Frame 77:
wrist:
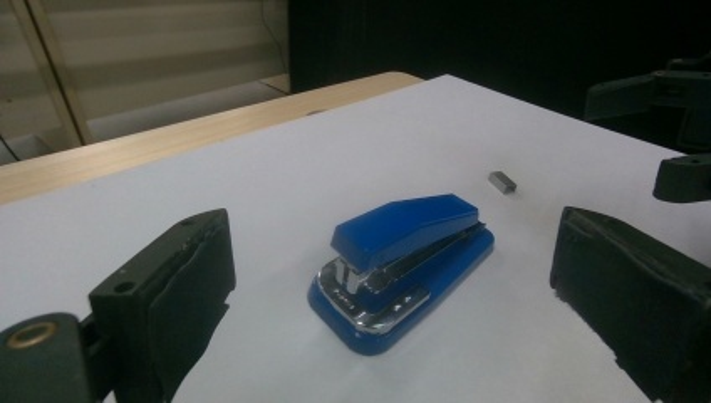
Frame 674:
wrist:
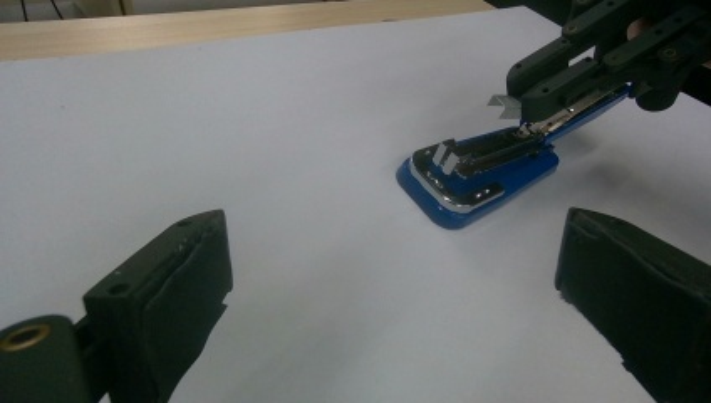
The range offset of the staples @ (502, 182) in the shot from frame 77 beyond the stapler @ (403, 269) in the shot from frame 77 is 123 millimetres.
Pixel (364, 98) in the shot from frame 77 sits 528 millimetres from the camera.
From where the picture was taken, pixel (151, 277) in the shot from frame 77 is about 63 millimetres away.
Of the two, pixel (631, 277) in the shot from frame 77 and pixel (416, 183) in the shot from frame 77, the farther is pixel (416, 183) in the shot from frame 77.
